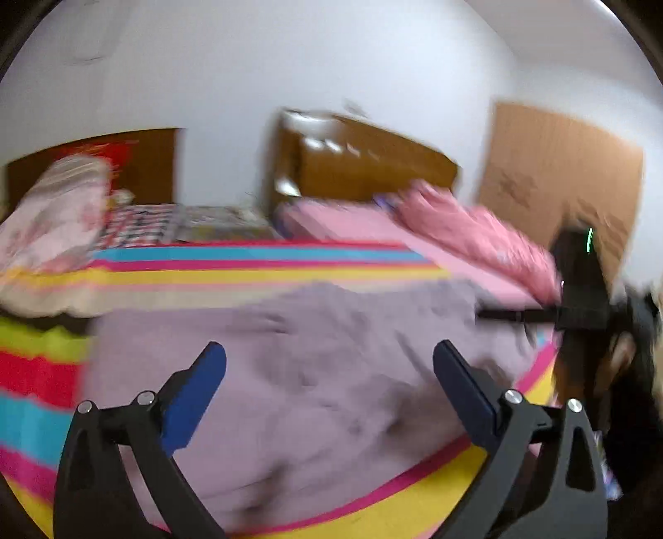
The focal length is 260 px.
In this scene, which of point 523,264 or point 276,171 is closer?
point 523,264

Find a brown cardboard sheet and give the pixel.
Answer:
(559,174)

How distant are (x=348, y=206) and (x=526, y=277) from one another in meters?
1.065

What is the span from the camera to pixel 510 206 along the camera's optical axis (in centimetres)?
214.1

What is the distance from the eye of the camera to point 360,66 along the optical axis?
1333 millimetres

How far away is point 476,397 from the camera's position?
0.072m

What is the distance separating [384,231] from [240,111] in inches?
41.76

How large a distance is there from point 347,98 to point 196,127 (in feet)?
3.210

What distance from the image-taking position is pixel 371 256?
0.601 m

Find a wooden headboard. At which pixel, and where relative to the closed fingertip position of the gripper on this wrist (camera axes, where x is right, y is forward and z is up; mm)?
[365, 165], offset (230, 1437, 744)

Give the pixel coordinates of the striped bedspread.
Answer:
[248,273]

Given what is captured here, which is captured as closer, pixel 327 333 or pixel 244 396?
pixel 244 396

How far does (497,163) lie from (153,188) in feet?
10.118

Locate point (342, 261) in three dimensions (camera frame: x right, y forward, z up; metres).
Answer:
(0.027, 0.538, 0.027)

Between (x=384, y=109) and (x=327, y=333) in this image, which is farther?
(x=384, y=109)

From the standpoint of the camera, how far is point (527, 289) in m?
0.854

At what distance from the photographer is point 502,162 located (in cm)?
211.8

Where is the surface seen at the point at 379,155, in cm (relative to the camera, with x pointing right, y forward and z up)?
(34.1, 161.0, 81.2)

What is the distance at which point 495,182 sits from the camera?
2236 mm

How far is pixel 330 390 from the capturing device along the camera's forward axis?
0.635ft
